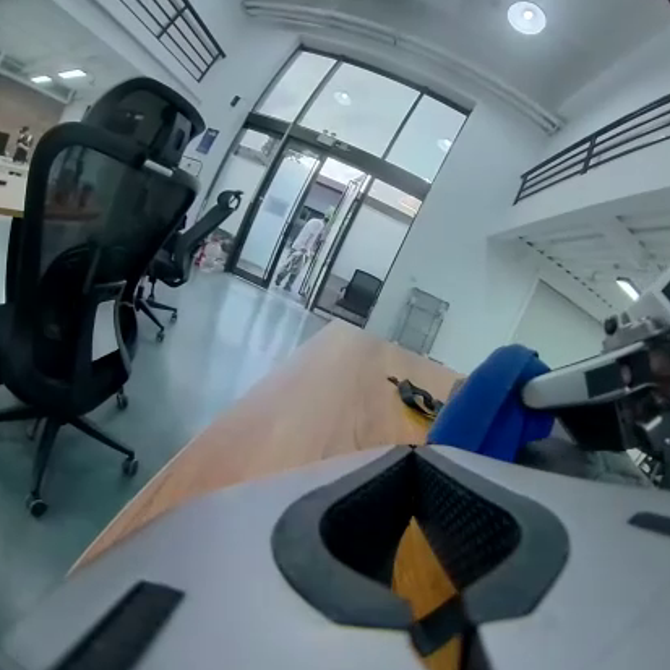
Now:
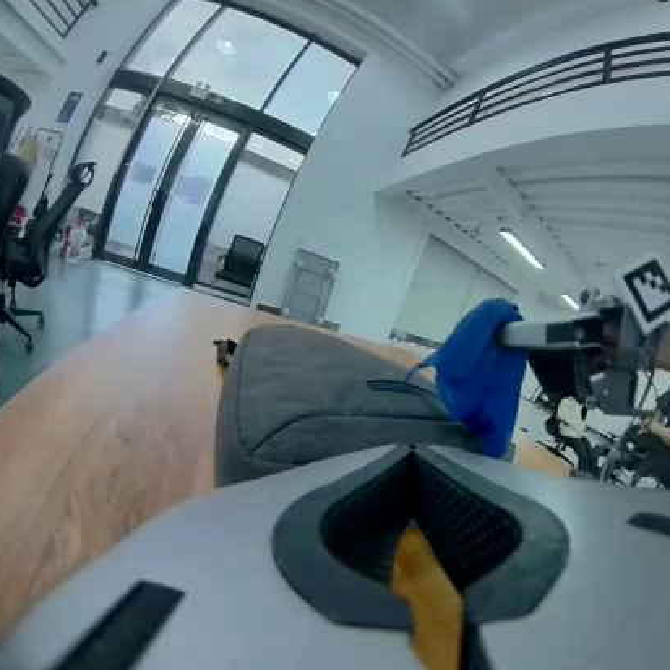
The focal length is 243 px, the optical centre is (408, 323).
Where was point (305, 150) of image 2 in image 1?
[423, 195]
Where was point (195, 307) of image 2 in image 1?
[360, 340]
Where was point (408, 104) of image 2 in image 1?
[518, 151]
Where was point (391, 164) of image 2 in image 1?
[504, 210]
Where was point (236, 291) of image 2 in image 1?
[351, 319]
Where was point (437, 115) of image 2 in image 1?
[548, 161]
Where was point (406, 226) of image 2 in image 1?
[517, 271]
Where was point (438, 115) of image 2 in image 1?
[550, 161]
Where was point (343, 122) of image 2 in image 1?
[457, 170]
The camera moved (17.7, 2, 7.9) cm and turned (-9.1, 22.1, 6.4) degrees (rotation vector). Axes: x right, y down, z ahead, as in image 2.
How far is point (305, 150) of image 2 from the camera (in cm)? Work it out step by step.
In image 1: (423, 195)
Lens distortion: too large to triangulate
Estimated depth ≈ 316.5 cm
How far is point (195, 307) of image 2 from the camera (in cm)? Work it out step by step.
In image 1: (360, 340)
Lens distortion: too large to triangulate
Estimated depth ≈ 57.5 cm
